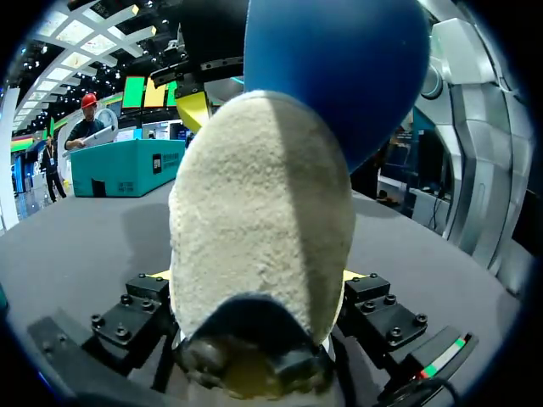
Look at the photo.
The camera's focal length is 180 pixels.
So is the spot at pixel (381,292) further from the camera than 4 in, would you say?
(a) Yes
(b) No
(b)
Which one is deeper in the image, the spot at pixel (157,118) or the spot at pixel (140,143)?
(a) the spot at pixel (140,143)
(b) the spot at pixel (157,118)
(b)
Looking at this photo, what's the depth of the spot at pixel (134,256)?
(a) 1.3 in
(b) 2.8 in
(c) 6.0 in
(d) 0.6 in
(c)
